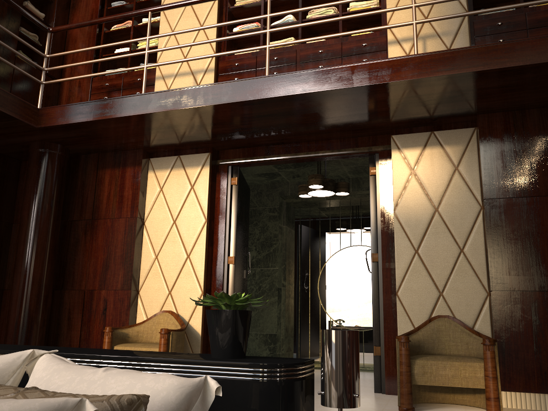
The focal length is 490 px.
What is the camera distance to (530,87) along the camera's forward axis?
3034mm

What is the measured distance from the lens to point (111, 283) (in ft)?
13.4

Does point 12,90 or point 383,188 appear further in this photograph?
point 12,90

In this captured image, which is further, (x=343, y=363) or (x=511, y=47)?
(x=511, y=47)

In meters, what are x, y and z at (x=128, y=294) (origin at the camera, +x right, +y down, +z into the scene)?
(-1.19, 0.73, 4.00)

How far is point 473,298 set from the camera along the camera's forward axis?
3268 mm

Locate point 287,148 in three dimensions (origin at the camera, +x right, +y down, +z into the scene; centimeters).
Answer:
(11, -47, 408)

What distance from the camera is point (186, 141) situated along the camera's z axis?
409 cm

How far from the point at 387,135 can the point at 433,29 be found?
0.88 meters

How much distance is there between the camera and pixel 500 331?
3.10 metres

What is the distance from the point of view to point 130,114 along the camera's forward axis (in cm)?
358

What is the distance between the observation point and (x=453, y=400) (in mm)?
3092

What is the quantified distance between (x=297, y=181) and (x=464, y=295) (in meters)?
2.64

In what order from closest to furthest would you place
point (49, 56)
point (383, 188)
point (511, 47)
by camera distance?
point (511, 47) < point (383, 188) < point (49, 56)

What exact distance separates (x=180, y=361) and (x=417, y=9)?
135 inches

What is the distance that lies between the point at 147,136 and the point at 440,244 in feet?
7.91

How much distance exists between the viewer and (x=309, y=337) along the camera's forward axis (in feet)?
17.9

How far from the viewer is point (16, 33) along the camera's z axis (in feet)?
14.7

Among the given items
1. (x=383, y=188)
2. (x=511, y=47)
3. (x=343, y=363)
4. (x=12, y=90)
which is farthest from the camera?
(x=12, y=90)

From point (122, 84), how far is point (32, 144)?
1027 millimetres

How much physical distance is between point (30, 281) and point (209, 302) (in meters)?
2.96

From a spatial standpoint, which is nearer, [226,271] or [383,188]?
[383,188]

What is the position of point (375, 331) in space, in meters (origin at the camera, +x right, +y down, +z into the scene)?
(0.74, 0.92, 3.59)
